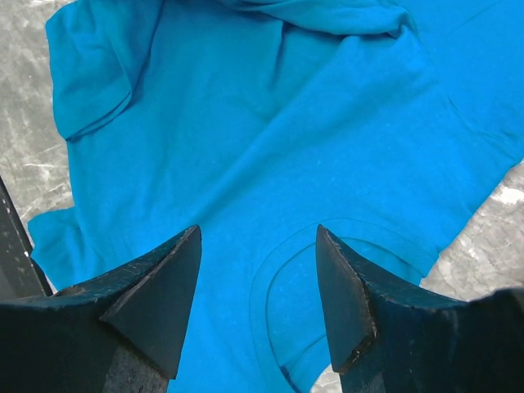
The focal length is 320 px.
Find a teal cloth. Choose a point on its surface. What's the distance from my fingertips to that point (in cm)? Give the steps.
Where the fingertips would meet: pixel (256, 234), depth: about 14.9 cm
Teal cloth: pixel (257, 122), depth: about 30.9 cm
Forward = object depth - fingertip depth = 30.9 - 14.9 = 16.0 cm
Right of the fingertips: about -0.5 cm
Down from the fingertips: about -8.8 cm
Total distance = sqrt(forward^2 + right^2 + down^2) = sqrt(16.0^2 + (-0.5)^2 + (-8.8)^2) = 18.3 cm
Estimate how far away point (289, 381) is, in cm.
29.1
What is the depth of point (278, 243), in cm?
30.1
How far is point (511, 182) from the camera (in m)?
0.28
